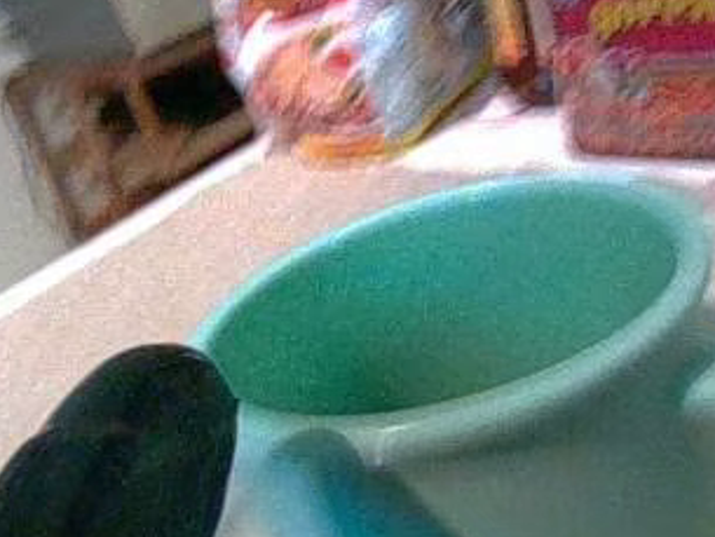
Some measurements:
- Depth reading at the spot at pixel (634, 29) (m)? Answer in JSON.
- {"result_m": 0.351}
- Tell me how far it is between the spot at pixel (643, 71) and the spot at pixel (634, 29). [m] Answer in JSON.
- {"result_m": 0.016}
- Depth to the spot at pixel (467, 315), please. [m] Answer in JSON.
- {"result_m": 0.176}
